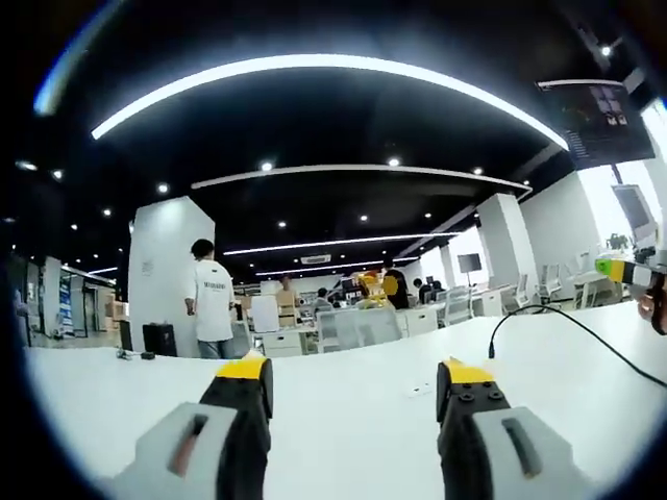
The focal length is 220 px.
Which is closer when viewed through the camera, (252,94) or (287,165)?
(252,94)

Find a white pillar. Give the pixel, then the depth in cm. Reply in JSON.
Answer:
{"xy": [162, 271], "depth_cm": 192.2}

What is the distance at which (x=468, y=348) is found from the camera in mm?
594

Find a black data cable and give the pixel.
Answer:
(591,332)

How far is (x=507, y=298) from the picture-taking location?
2838 millimetres

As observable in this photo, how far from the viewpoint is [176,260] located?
6.622 feet

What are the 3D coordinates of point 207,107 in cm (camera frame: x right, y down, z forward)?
(-149.2, -156.7, 154.2)

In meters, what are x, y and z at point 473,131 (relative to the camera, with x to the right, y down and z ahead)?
(1.742, -1.765, 2.374)

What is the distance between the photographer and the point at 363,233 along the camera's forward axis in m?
5.57

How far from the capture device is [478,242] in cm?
541.7

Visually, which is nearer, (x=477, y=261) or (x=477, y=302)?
(x=477, y=302)

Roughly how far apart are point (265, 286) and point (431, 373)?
17.550ft

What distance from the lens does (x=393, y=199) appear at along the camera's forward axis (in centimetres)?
414.0

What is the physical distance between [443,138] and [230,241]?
4894 mm

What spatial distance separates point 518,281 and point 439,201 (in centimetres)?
244.0

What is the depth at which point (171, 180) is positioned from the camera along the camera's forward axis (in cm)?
231.8

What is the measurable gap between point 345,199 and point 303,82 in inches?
96.82

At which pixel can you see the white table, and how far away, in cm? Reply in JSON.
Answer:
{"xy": [344, 417], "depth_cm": 32.5}

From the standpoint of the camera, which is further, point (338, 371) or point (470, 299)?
point (470, 299)

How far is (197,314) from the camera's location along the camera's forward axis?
1.50m
